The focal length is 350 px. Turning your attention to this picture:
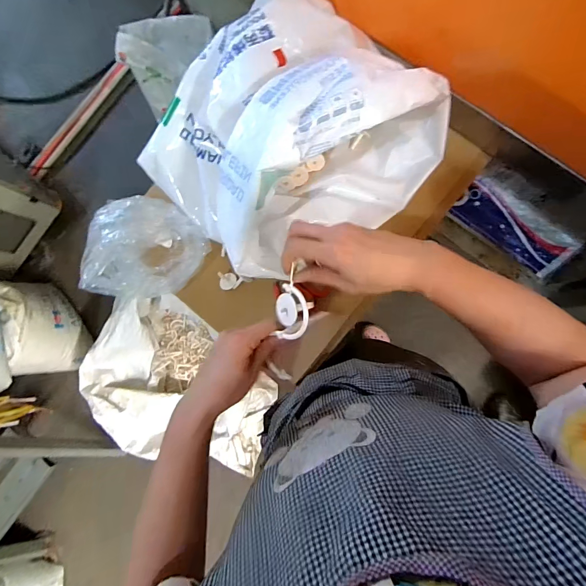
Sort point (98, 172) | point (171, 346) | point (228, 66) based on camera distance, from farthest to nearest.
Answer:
point (98, 172) > point (171, 346) > point (228, 66)

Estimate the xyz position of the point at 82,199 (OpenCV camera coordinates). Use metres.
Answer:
(-0.915, -0.408, 1.534)

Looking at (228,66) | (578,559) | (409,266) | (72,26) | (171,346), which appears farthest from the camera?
(72,26)

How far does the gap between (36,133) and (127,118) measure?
1.279ft

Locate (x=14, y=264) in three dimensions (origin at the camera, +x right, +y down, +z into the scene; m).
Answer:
(-1.031, -0.104, 1.307)

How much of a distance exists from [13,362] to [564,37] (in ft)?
4.98

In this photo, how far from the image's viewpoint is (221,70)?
0.54 metres

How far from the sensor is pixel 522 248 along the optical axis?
1085 mm

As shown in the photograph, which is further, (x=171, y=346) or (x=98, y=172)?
(x=98, y=172)

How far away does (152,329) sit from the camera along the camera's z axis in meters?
1.40

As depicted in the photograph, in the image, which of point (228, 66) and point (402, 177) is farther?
point (402, 177)

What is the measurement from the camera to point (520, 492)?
0.23 m

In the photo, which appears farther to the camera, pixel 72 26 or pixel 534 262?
pixel 72 26

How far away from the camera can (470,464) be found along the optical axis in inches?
10.22

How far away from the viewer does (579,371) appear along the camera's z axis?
0.34 m

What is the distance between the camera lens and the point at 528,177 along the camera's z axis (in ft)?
3.39

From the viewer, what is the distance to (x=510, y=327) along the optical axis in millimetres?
340

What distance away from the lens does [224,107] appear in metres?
0.53

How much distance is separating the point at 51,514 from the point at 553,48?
1943 mm

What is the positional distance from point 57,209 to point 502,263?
1661 millimetres

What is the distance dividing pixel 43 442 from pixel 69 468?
0.489ft

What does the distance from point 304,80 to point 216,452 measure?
1231mm

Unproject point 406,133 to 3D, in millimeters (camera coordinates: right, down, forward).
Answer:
(198, -280, 619)
